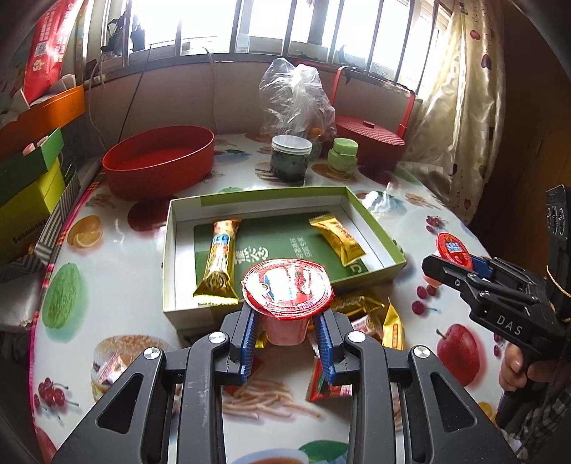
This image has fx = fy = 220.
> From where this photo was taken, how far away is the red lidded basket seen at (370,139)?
425 mm
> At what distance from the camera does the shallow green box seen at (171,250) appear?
210 mm
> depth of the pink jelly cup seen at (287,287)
107 mm
